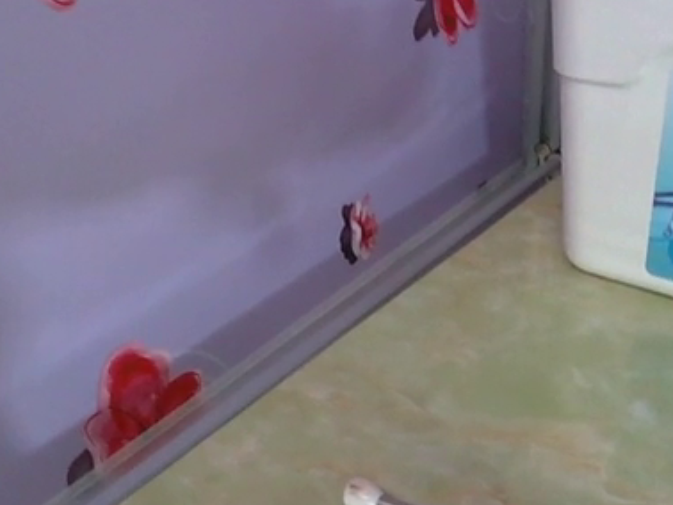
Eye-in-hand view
range to the surface at column 145, row 98	312 mm
range to the surface at column 620, row 144	305 mm
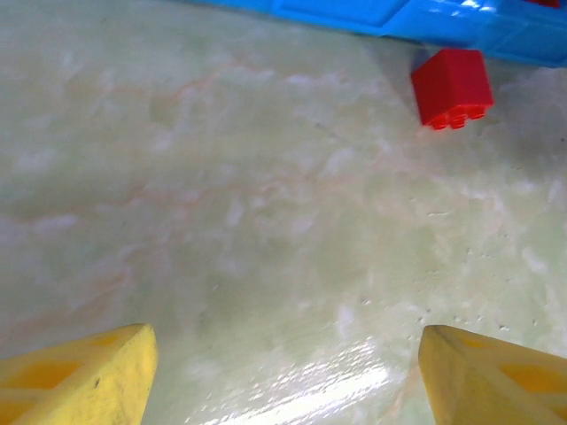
range to the surface at column 300, row 134	207 mm
range to the surface at column 349, row 141	217 mm
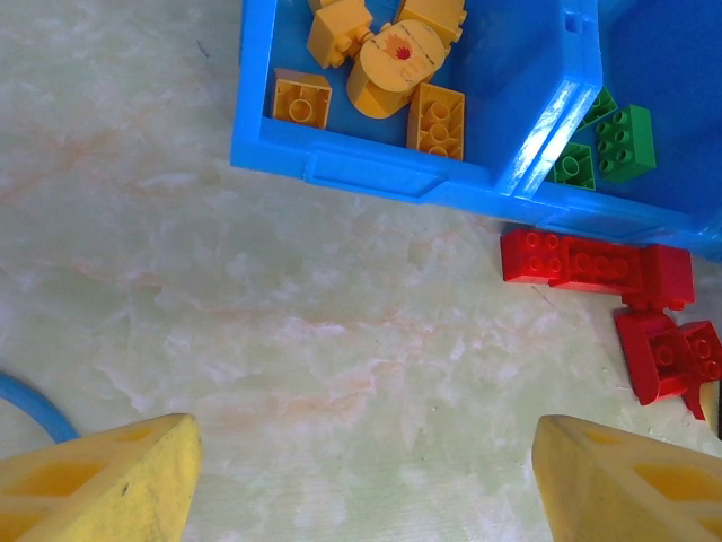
range to the surface at column 442, row 449	263 mm
range to the surface at column 107, row 260	230 mm
